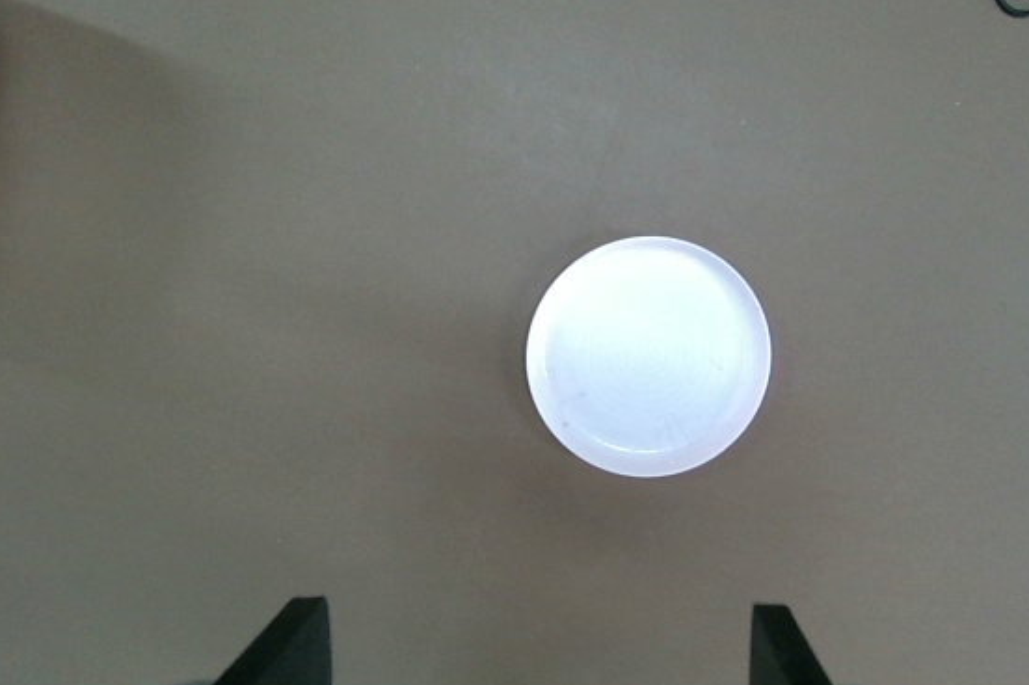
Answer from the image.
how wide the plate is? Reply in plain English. In reality, the plate is 18.4 cm wide.
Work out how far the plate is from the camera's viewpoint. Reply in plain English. The z-distance from the camera to the plate is 55.7 cm.
